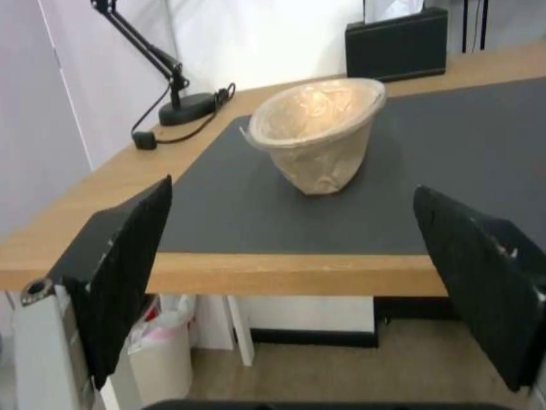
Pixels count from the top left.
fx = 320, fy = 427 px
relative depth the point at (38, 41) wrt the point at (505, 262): 0.838 m.
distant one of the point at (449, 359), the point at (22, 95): The point at (449, 359).
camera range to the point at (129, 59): 0.949 m.
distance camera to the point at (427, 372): 1.053 m.
